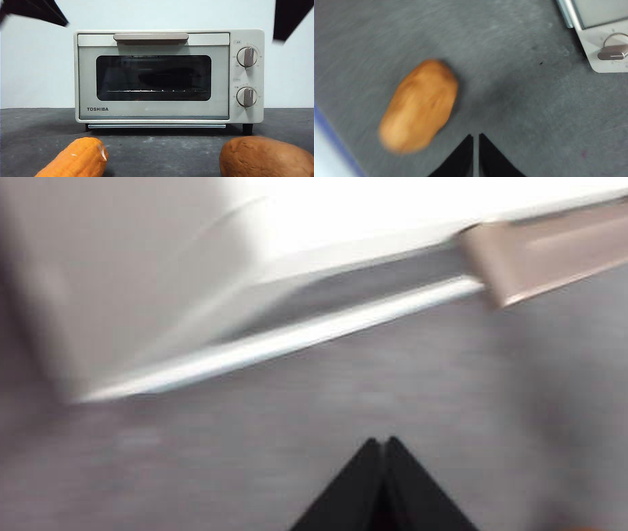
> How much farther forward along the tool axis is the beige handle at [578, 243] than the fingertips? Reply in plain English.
10.7 cm in the pointing direction.
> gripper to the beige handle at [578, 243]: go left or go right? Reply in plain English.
Confirmed: right.
